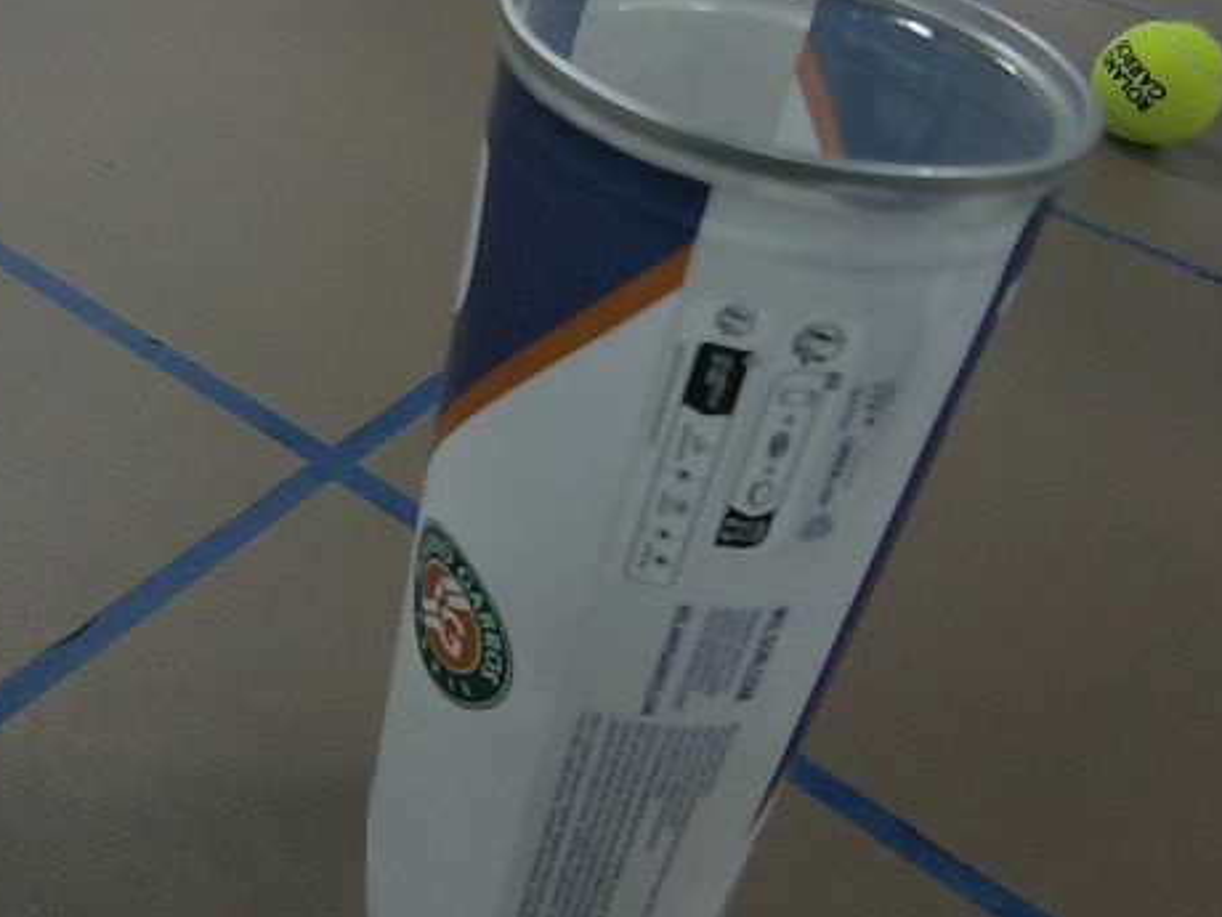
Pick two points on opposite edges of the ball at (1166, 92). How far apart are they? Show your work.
Real size ≈ 6.6 cm
Edges: (1145, 25), (1182, 139)
Size in pixels = √((1182 - 1145)² + (139 - 25)²) = 120 px
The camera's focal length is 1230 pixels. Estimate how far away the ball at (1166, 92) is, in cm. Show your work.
Depth = focal length × real size / size in pixels = 1230 × 6.6 / 120 = 67.7 cm
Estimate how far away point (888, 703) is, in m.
0.341
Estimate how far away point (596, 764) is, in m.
0.186
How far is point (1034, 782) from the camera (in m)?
0.327
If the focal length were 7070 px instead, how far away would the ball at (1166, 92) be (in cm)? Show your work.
Depth = focal length × real size / size in pixels = 7070 × 6.6 / 120 = 388.9 cm
